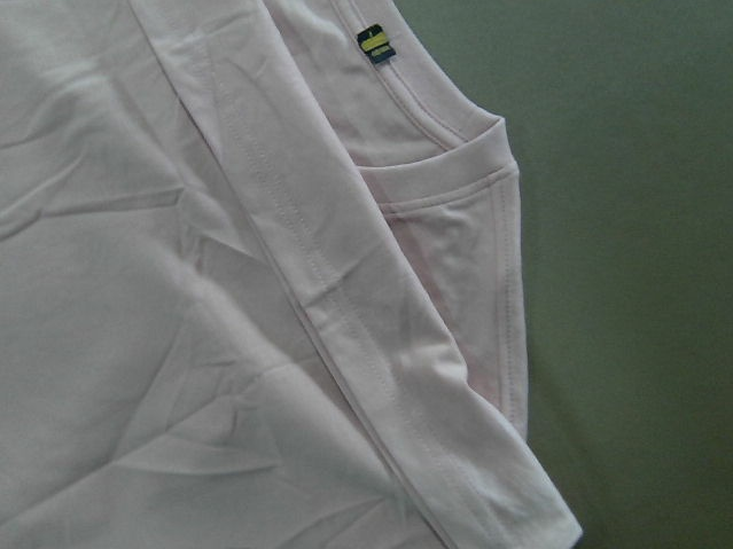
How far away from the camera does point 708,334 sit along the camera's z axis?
216 millimetres

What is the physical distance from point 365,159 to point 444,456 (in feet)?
0.433

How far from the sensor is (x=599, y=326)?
0.723 feet

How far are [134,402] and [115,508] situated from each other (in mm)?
47

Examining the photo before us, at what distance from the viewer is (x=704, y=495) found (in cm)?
21.3

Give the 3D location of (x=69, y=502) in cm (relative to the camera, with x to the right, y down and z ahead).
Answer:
(-13.3, 10.2, 23.7)

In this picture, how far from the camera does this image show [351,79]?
0.235 meters

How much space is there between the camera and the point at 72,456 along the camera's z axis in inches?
9.36

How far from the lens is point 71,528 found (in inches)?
9.30

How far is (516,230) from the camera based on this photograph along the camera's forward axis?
0.225 metres

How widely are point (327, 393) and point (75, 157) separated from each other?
6.23 inches

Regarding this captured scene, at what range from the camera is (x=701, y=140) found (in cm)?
22.0

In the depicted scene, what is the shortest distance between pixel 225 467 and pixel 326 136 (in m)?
0.151

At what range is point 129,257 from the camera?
9.45 inches

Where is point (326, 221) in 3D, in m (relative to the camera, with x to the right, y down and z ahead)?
(-0.018, -0.023, 0.232)

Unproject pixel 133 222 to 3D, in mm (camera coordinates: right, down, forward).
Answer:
(-105, -23, 241)

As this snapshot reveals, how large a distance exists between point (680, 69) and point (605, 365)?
0.422ft

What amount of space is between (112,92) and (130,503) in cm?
18.6
